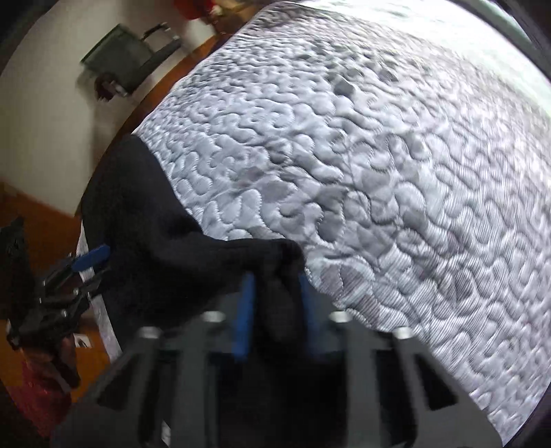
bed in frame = yes
